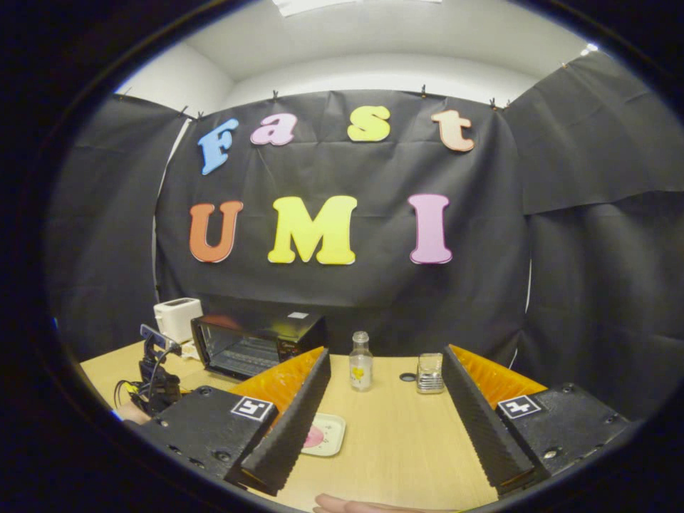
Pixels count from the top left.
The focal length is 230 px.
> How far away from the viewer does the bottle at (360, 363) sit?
51.2 centimeters
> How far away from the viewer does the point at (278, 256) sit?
87.5 centimeters
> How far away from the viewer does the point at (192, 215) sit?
93.2 centimeters
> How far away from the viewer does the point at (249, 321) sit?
59.0 centimeters
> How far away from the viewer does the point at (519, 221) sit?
72.9 centimeters
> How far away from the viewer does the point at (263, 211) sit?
88.9 centimeters
